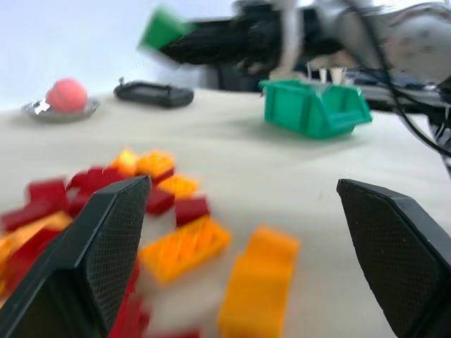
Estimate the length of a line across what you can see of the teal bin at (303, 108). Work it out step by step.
True size ≈ 19.4 cm
Endpoints: (265, 103), (370, 117)
Size in the image = √((370 − 265)² + (117 − 103)²) = 106 px
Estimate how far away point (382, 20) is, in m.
0.23
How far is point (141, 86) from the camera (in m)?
0.73
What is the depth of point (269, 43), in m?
0.24
